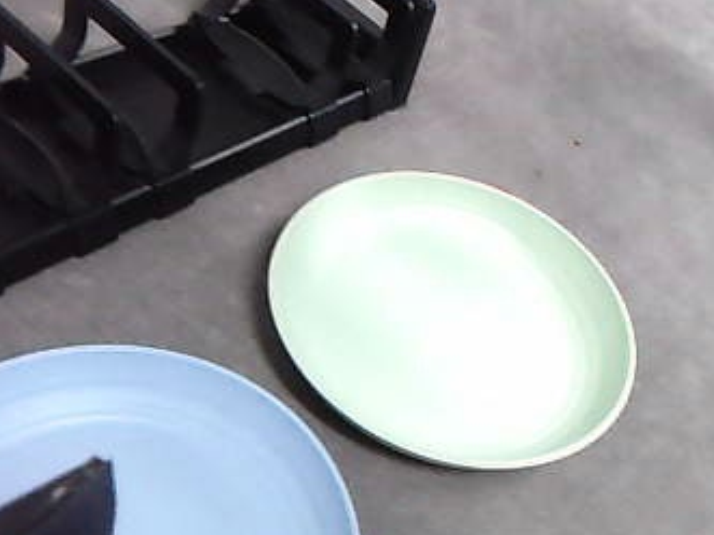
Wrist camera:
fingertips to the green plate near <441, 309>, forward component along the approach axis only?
385 millimetres
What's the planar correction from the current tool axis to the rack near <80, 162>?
190 millimetres to the left, 45 millimetres down
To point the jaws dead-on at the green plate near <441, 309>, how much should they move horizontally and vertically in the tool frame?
3 millimetres to the left, 127 millimetres down
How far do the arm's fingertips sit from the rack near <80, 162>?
432 millimetres
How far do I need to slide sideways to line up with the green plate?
3 millimetres to the left
